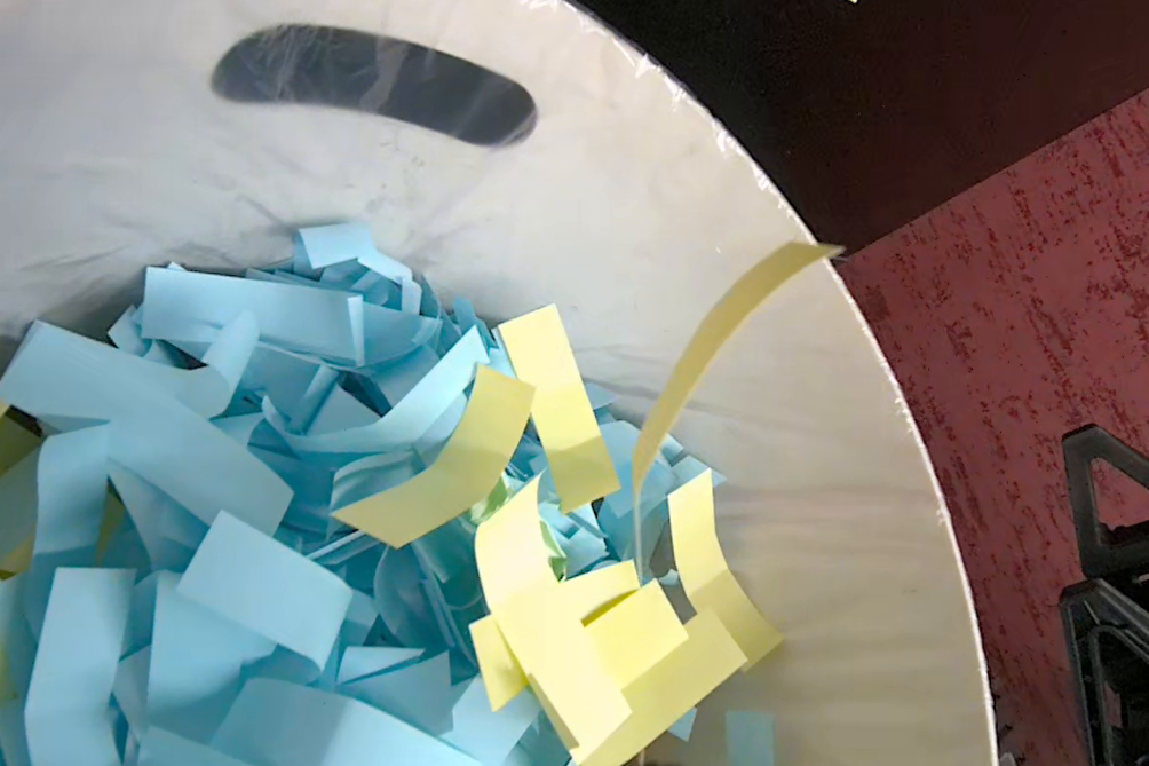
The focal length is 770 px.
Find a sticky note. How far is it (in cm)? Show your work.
Pixel: (539, 352)
Endpoints: (525, 315), (591, 499)
Size in the image = sqrt((591 - 525)^2 + (499 - 315)^2) = 195 px
Real size ≈ 5.8 cm
Depth = focal length * real size / size in the image = 770 * 5.8 / 195 = 22.9 cm
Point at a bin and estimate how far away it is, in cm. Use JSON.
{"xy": [150, 89], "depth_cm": 16.1}
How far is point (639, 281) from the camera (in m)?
0.274
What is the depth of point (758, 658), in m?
0.262
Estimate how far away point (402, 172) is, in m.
0.235
